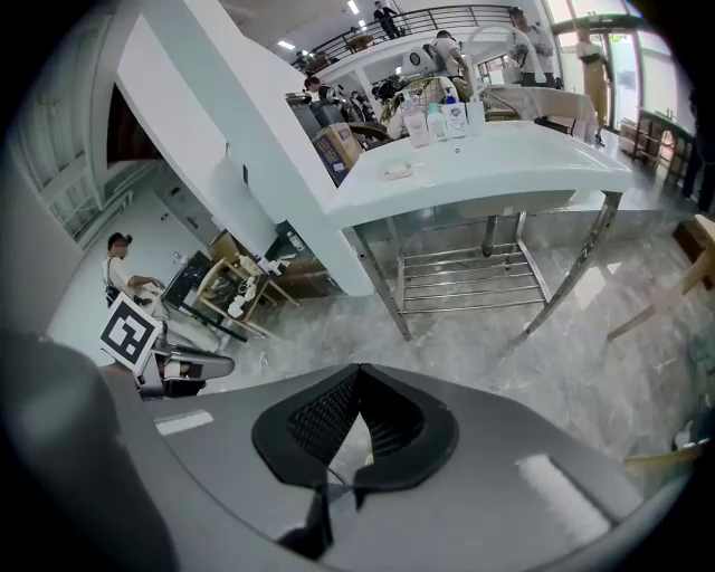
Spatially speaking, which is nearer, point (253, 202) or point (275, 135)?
point (275, 135)

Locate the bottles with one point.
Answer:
(434, 118)

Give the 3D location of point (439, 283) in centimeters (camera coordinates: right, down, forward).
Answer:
(51.3, 0.2, 101.6)

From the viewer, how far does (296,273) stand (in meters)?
1.239

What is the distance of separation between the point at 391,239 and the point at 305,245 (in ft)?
2.602

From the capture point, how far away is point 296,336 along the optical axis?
1.252m

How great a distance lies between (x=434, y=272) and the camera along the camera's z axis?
3.517 ft

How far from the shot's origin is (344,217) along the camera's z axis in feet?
1.096

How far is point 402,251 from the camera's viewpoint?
0.965m

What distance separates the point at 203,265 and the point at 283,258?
2.417 ft

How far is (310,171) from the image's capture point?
25.43 inches

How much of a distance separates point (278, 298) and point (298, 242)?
60.8 cm

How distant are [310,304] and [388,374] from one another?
140.4cm

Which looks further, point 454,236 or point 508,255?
point 454,236

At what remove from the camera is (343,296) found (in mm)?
1307

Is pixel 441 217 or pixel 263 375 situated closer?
pixel 441 217

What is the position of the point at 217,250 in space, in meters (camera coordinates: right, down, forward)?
(-1.443, -0.327, 1.406)

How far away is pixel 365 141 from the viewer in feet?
4.563
